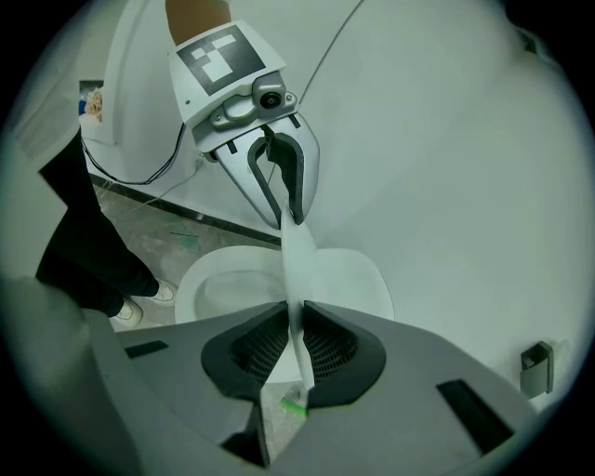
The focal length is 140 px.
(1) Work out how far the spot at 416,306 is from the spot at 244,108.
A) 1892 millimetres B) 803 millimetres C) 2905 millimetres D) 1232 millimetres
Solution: B
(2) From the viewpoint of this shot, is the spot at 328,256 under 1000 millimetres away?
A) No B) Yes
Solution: B
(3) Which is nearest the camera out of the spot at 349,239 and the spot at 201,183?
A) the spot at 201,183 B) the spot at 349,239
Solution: A
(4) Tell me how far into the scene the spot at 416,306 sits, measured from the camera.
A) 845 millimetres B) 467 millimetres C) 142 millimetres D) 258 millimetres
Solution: B
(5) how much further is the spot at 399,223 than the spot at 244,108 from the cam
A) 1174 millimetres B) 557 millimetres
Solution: B
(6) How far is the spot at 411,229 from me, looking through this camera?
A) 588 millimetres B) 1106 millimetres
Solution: A
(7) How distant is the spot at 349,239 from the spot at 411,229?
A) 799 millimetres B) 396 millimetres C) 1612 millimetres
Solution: B
